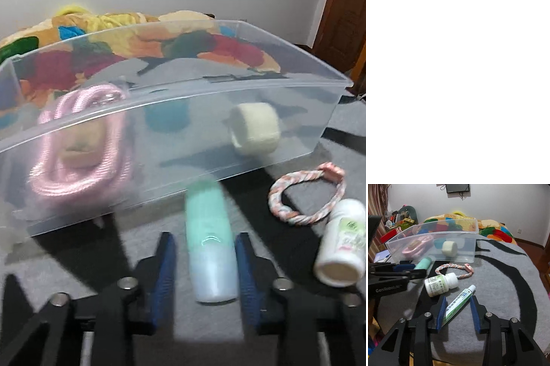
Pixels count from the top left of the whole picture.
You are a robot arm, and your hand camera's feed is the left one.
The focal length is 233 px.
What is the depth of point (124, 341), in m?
0.050
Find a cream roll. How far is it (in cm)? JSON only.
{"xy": [256, 129], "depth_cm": 13.0}
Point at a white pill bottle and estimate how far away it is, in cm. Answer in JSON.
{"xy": [343, 244], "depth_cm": 10.4}
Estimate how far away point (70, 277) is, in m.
0.105
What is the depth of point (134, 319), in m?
0.063
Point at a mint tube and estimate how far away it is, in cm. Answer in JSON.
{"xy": [209, 240], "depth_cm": 11.2}
